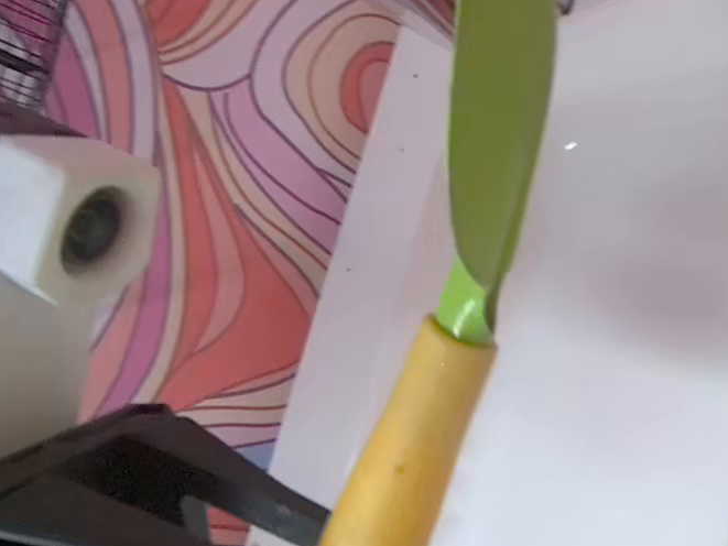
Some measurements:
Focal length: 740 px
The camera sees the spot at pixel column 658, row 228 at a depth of 13.0 inches.
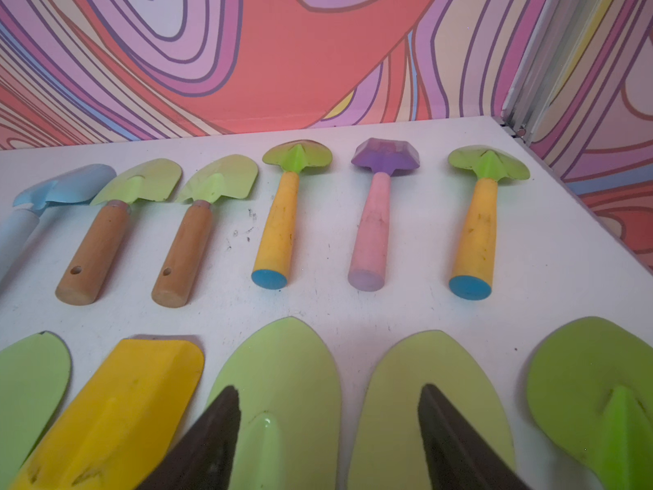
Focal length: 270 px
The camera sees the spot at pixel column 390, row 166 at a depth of 10.5 inches.
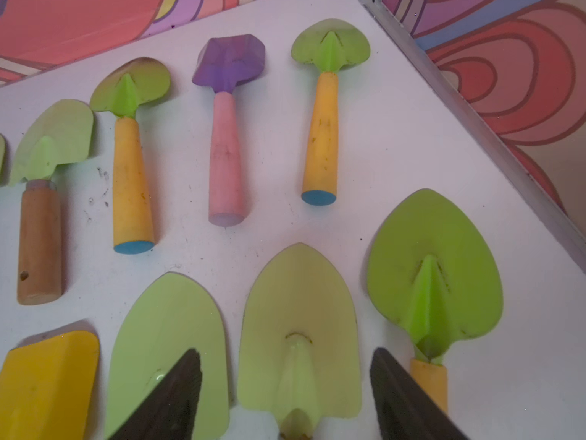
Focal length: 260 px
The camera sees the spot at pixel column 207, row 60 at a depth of 9.3 inches.
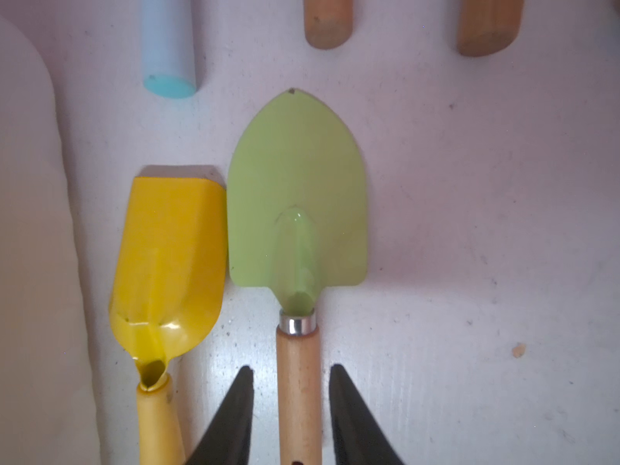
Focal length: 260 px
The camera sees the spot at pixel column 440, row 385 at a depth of 5.8 inches.
